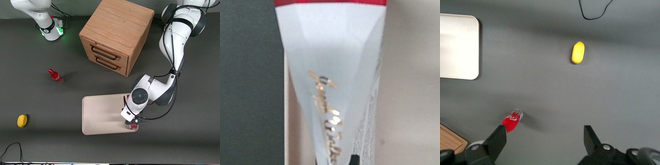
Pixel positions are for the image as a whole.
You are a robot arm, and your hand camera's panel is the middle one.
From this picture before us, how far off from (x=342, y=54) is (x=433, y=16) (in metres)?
0.135

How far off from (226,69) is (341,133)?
14.5 centimetres

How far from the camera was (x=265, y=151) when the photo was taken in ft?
0.800

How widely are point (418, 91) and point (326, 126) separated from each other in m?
0.134

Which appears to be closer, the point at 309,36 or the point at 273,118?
the point at 309,36

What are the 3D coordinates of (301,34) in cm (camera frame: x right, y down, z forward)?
(-1.0, -1.8, 11.8)

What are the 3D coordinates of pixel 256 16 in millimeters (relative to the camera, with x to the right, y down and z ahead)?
(-51, -46, 230)

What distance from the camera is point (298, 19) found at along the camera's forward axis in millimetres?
118

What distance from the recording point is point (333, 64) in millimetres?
116

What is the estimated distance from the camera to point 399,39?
0.753 feet

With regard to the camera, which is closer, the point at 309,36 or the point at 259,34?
the point at 309,36

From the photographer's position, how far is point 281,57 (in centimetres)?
23.5

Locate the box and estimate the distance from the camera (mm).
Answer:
[330,55], 116 mm

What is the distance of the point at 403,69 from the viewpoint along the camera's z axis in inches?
9.10

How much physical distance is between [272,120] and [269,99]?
0.63 inches

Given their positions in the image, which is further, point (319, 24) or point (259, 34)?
point (259, 34)

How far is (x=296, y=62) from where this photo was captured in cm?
12.1

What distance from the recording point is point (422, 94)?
0.232m
